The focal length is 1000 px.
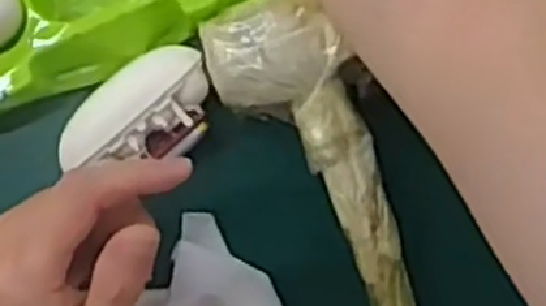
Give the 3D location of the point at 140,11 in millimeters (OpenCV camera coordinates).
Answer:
(-51, -54, 379)

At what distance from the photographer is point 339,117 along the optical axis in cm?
37.5

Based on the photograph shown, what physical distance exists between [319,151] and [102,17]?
0.316ft

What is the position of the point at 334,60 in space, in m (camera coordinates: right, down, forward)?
(0.022, -0.033, 0.363)

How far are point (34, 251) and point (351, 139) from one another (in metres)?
0.126

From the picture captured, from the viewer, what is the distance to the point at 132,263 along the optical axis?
32.0 centimetres

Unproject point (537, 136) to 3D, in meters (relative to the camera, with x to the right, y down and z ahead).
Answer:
(0.076, -0.005, 0.295)

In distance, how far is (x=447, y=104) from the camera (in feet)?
1.019

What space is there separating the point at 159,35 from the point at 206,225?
77 millimetres

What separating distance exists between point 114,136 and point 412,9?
12.3 cm

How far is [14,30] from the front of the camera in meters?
0.373

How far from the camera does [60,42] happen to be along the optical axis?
0.373 m

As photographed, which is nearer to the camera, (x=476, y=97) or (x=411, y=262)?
(x=476, y=97)

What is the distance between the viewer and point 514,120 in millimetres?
299

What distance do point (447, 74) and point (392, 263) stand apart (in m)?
0.095

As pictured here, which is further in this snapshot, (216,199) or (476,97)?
(216,199)

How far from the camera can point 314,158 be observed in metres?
0.379

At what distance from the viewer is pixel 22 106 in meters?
0.385

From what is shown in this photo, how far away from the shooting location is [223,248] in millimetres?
391

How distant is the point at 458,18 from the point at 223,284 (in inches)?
5.51
